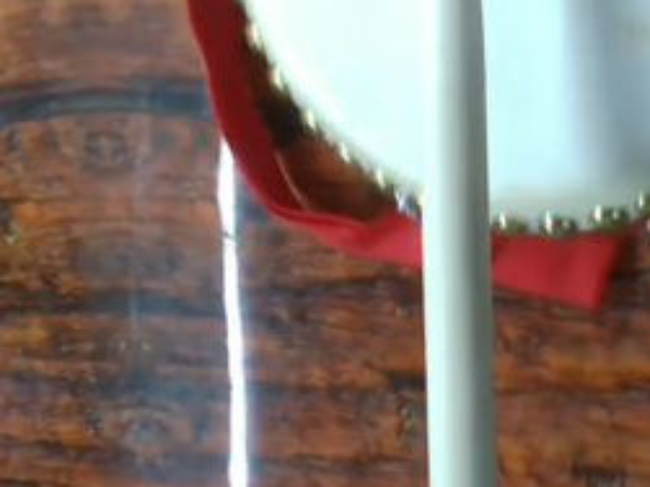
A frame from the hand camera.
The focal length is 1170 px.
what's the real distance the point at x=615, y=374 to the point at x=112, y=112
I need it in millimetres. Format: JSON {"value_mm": 218}
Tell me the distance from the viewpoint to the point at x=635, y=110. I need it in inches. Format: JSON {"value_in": 10.4}
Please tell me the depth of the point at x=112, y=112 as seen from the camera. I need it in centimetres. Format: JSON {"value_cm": 47.2}
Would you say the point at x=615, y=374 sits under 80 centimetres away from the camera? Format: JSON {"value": true}
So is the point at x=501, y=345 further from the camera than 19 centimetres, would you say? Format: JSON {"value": true}
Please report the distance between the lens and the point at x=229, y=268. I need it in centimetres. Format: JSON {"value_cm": 46.4}
